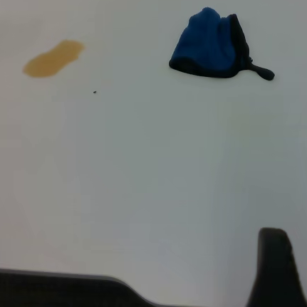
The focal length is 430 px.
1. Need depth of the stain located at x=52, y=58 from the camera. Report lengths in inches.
It's roughly 24.9 in from the lens.
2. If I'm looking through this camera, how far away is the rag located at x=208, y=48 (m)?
0.623 m, roughly.
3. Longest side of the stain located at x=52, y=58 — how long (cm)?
It's 9.0 cm long.
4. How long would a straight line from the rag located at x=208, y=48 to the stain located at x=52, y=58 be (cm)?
Looks like 22.6 cm.
